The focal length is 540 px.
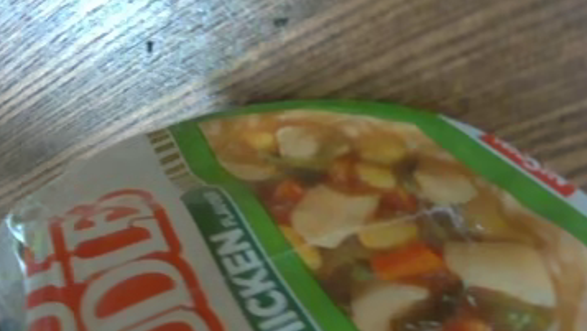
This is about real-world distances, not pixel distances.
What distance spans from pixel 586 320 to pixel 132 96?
3.90 inches

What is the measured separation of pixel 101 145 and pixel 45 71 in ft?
0.072

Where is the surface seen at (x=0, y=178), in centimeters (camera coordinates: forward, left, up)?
(14.8, 8.3, -0.4)

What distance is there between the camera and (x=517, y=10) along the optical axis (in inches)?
3.68

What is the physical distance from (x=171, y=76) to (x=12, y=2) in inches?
1.59

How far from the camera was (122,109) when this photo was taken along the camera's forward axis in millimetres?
125

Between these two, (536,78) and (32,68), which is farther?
(32,68)

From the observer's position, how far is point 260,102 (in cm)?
11.5

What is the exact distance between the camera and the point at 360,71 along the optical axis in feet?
0.349

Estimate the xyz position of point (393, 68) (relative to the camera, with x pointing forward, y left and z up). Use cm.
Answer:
(10.4, -1.9, 1.9)

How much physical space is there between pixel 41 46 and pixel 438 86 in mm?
89

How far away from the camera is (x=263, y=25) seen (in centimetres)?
10.6

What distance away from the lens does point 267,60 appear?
0.110 meters

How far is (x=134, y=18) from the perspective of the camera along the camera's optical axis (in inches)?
4.42

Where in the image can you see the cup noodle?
(318,289)

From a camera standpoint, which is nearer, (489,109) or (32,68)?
(489,109)

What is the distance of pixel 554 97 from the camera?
0.100 m
